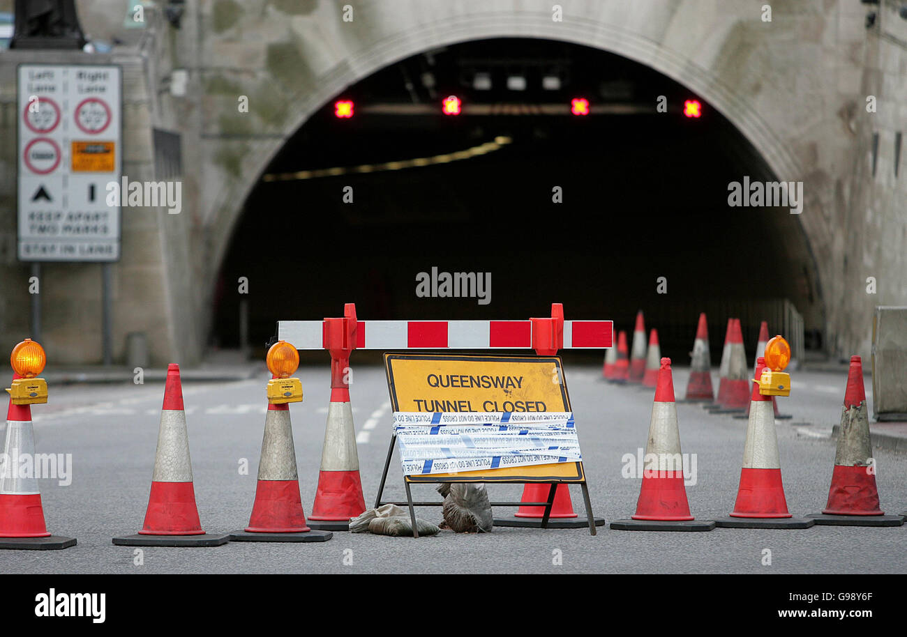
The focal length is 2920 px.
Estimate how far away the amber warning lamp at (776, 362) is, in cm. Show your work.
Edge pixels: (774, 336), (773, 396)
Actual span: about 35.8 cm
Apparent span = sqrt((774 - 773)^2 + (396 - 336)^2) = 60 px
Distance from the camera = focal length * actual span / apparent span = 2920 * 35.8 / 60 = 1742.3 cm
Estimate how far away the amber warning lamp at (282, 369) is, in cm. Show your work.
Edge pixels: (281, 341), (285, 404)
Actual span: about 34.3 cm
Apparent span = sqrt((285 - 281)^2 + (404 - 341)^2) = 63 px
Distance from the camera = focal length * actual span / apparent span = 2920 * 34.3 / 63 = 1589.8 cm
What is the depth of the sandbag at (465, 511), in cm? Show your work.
Edge pixels: (442, 508), (491, 508)
Actual span: about 29.0 cm
Apparent span = 491 - 442 = 49 px
Distance from the camera = focal length * actual span / apparent span = 2920 * 29.0 / 49 = 1728.2 cm
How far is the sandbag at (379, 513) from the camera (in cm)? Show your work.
Edge pixels: (349, 531), (400, 507)
Actual span: about 32.6 cm
Apparent span = sqrt((400 - 349)^2 + (531 - 507)^2) = 56 px
Distance from the camera = focal length * actual span / apparent span = 2920 * 32.6 / 56 = 1699.9 cm
